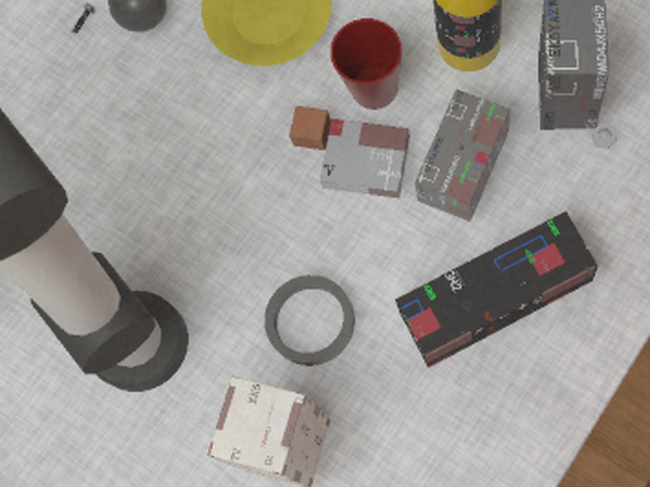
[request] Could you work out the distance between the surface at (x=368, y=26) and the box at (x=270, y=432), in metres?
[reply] 0.47 meters
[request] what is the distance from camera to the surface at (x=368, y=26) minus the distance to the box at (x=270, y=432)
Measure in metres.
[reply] 0.20 meters
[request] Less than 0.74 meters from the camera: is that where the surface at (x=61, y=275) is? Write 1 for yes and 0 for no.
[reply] 0
